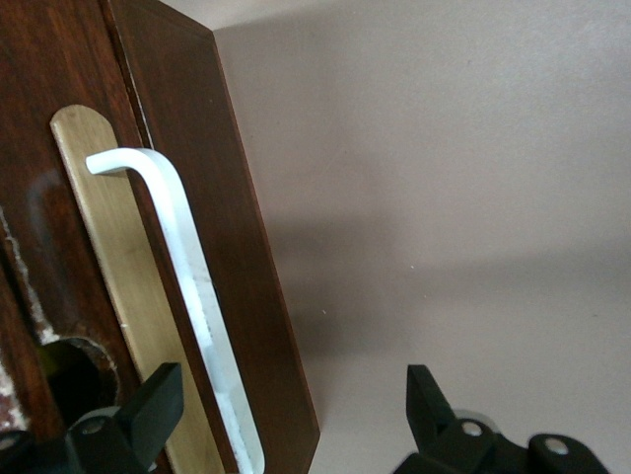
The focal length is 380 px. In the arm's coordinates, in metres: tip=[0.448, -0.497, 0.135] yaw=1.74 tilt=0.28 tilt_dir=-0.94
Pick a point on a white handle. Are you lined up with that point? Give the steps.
White handle: pixel (156, 170)
Where the gripper would land: (350, 284)
Offset right in the image ~ -0.046 m
Offset up in the image ~ 0.092 m
Image right, in the arm's axes = (cos(yaw), sin(yaw)) = (cos(1.74), sin(1.74)) = (-0.168, 0.986)
Image up, in the arm's axes = (-sin(yaw), cos(yaw)) = (-0.986, -0.168)
Move = offset right * image right + offset up * image up = -0.046 * (-0.168, 0.986) + 0.092 * (-0.986, -0.168) = (-0.083, -0.061) m
Target = tip + move = (0.448, -0.497) + (-0.083, -0.061) = (0.365, -0.558) m
Length of the move = sqrt((-0.083)**2 + (-0.061)**2) = 0.103 m
Lined up (within 0.02 m)? 0.103 >= 0.02, so no
